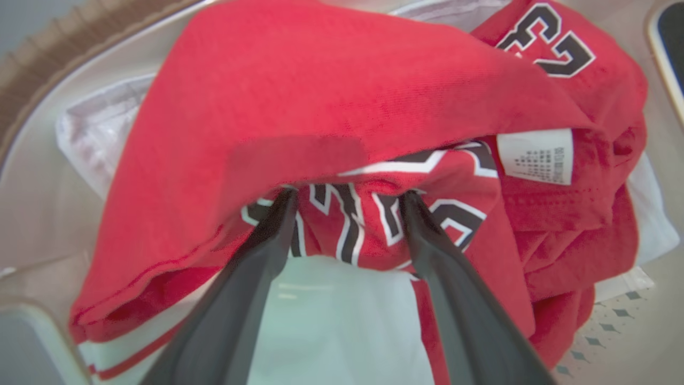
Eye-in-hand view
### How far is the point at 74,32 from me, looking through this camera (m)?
0.079 m, roughly.

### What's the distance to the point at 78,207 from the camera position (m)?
Maybe 0.106 m.

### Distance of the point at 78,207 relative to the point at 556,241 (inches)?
Estimated: 8.6 in.

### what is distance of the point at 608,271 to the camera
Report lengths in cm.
12.3 cm, roughly.

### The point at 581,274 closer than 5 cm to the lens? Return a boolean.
False

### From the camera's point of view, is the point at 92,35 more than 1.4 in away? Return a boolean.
True

